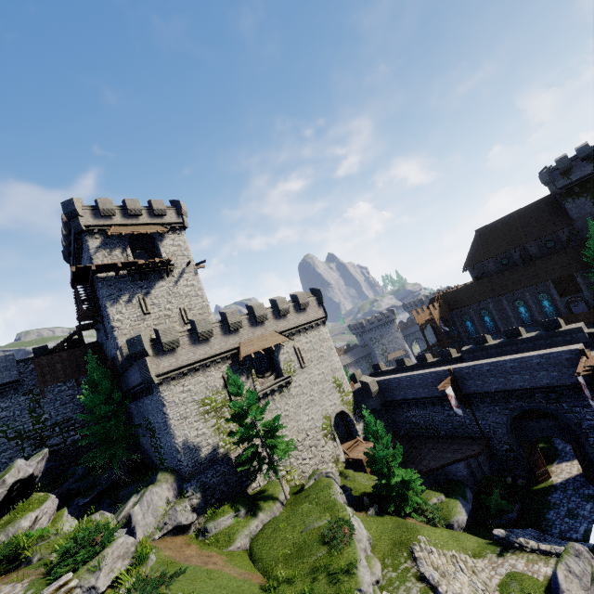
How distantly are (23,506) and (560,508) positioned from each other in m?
37.2

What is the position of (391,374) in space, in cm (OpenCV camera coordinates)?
(1232, 1014, 3884)

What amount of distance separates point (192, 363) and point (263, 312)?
27.5 feet

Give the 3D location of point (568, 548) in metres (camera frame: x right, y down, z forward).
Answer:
(14.35, 13.27, 15.70)

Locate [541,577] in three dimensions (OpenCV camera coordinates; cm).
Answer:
(1287, 1478, 1563)

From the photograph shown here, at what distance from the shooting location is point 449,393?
26891 millimetres

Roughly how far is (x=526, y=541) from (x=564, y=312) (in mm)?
35047

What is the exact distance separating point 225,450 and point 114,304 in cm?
1678

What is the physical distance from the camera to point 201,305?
33.0 meters

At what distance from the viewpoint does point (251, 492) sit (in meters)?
23.6

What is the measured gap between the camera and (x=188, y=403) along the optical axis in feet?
78.3

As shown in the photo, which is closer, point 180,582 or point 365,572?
point 180,582

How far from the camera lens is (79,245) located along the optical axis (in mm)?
30453

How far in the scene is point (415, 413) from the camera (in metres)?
33.3

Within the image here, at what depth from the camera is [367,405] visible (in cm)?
3444

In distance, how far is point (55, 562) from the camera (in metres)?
11.6

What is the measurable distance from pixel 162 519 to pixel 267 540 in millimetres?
7217

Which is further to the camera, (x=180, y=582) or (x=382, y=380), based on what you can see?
(x=382, y=380)

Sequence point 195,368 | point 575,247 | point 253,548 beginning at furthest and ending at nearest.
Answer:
point 575,247
point 195,368
point 253,548

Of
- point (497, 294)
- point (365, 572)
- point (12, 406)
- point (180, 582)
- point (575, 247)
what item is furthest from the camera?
point (497, 294)

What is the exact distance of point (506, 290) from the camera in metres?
45.6

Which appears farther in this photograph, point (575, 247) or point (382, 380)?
point (575, 247)

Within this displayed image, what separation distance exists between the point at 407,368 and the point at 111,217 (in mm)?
37228
